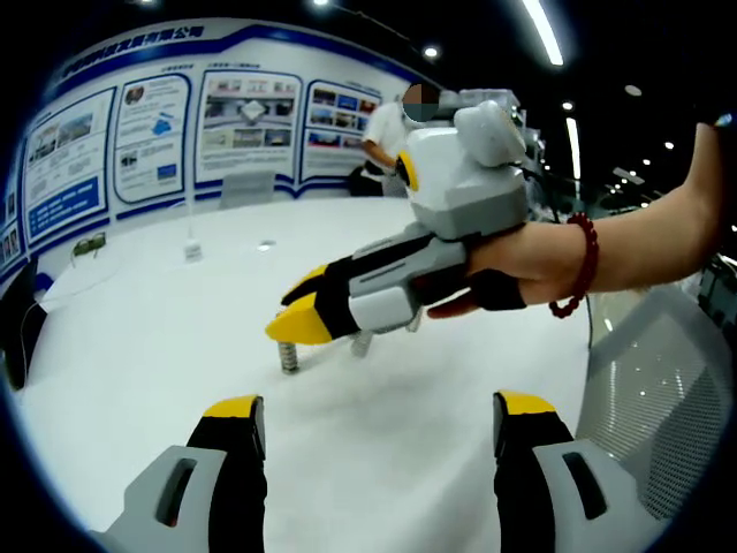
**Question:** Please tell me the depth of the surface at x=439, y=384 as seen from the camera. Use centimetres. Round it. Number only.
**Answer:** 20

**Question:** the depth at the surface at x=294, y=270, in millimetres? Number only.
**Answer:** 391

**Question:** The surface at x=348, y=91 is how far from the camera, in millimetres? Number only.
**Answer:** 2008

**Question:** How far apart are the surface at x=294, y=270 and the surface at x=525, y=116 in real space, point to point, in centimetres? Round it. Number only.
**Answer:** 298

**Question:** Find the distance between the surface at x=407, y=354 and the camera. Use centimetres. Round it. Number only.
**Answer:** 24

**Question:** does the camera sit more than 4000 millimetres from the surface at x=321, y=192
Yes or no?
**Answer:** No.

